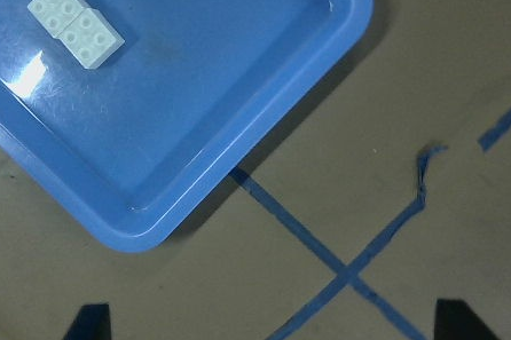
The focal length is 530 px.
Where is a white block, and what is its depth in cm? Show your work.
Position in the image: (88, 38)
Endpoints: (74, 20), (107, 56)
Size in pixels = sqrt((107 - 74)**2 + (56 - 20)**2) = 49 px
Real size ~ 3.4 cm
Distance from the camera = focal length * real size / size in pixels = 530 * 3.4 / 49 = 36.8 cm
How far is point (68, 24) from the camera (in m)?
0.387
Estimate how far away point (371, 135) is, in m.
0.387
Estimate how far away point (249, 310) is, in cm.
41.3
